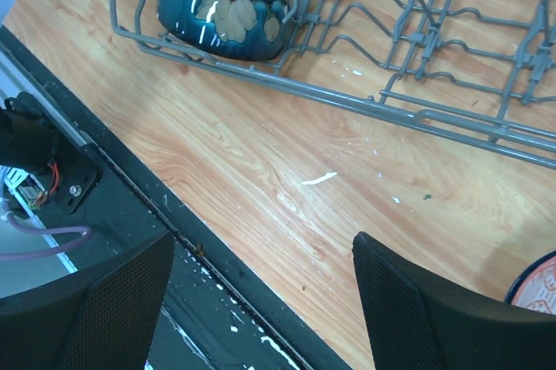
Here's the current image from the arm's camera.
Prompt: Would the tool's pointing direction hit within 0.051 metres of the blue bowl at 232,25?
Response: Yes.

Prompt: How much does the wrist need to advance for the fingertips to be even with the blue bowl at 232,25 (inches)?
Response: 7.7 inches.

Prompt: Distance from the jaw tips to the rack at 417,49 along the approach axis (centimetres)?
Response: 22.3 centimetres.

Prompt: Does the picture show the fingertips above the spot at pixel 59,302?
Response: Yes.

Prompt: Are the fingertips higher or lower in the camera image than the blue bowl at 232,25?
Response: Lower.

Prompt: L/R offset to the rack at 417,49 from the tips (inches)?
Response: Right by 5.2 inches.

